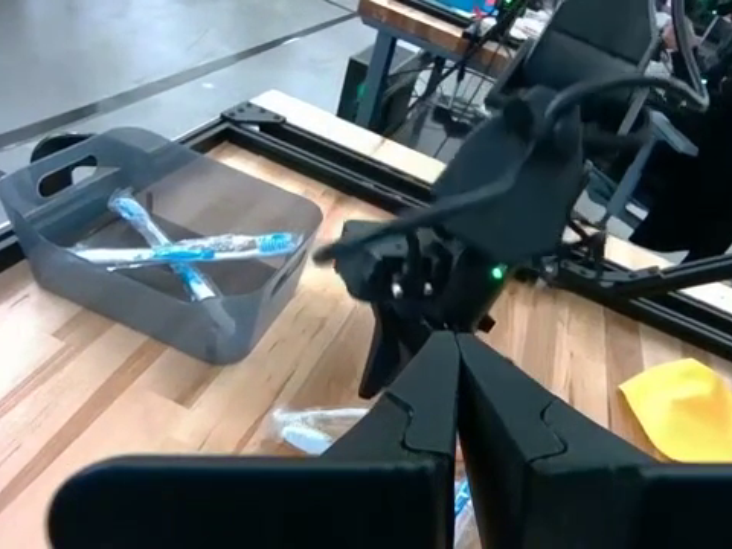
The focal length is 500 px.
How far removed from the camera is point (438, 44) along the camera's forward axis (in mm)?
1447

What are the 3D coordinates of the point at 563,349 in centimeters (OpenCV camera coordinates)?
(20.0, 7.6, 48.2)

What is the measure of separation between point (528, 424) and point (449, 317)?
0.238m

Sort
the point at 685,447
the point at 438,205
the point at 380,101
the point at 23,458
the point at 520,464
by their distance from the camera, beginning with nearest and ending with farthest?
the point at 520,464, the point at 438,205, the point at 23,458, the point at 685,447, the point at 380,101

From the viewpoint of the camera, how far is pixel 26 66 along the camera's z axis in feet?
7.857

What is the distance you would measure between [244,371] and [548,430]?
0.340 metres

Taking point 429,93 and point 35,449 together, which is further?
point 429,93

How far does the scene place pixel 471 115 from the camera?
2.653 m

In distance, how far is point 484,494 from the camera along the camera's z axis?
0.257ft

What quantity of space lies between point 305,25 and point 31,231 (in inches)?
162.22

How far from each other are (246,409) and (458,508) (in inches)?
6.29

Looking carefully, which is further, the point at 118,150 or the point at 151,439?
the point at 118,150

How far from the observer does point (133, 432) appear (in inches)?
12.77

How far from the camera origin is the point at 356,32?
13.947ft

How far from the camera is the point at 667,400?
1.402 ft

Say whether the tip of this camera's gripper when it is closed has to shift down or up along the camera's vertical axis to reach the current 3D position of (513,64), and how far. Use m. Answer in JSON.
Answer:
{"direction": "up", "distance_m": 0.139}

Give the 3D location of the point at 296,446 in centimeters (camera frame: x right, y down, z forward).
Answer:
(-4.7, 11.7, 34.1)

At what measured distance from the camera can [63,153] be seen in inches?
15.53

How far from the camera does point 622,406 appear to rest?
0.442m

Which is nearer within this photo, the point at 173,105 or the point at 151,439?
the point at 151,439

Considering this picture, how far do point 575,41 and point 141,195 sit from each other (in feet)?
1.266

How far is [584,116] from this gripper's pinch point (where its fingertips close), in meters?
0.210

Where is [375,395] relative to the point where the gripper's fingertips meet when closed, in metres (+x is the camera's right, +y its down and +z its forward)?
(-0.012, 0.068, 0.252)

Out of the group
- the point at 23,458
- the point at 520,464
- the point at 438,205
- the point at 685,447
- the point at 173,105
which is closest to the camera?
the point at 520,464

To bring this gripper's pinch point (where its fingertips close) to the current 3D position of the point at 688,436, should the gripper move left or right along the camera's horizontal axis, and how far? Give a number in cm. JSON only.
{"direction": "right", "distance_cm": 26.2}

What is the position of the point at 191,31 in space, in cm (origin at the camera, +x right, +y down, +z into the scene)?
(-109.6, -153.9, 322.0)

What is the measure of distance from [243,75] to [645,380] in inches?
116.07
